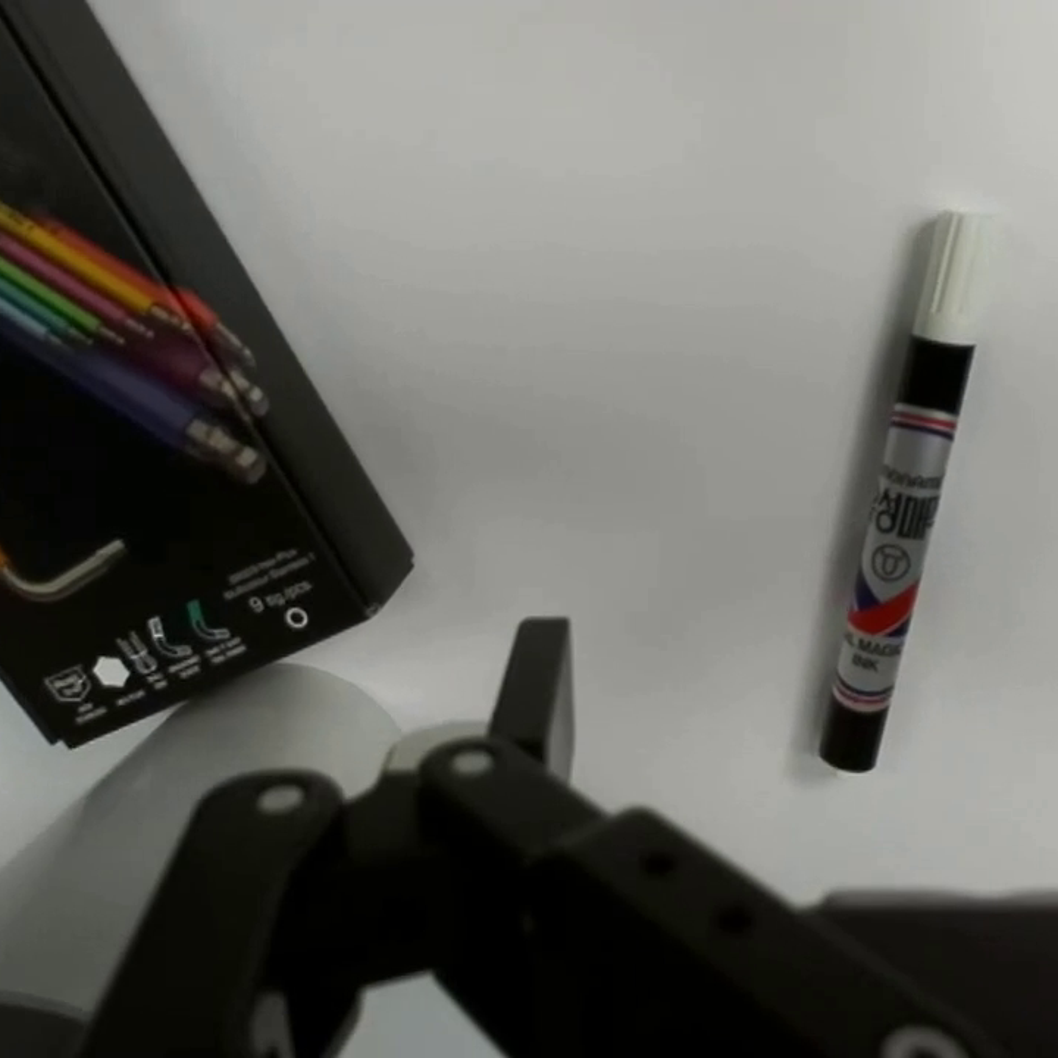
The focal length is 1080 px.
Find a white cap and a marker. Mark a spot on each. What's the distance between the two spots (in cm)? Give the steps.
White cap: at (949, 313), depth ≈ 24.2 cm
Marker: at (925, 420), depth ≈ 25.0 cm
Difference across the image ≈ 2.4 cm
Depth difference = 25.0 - 24.2 = 0.8 cm
Distance = √(difference across the image² + depth difference²) = √(2.4² + 0.8²) = 2.5 cm
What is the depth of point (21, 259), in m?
0.23
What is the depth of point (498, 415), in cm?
26.8
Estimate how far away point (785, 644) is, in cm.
28.8
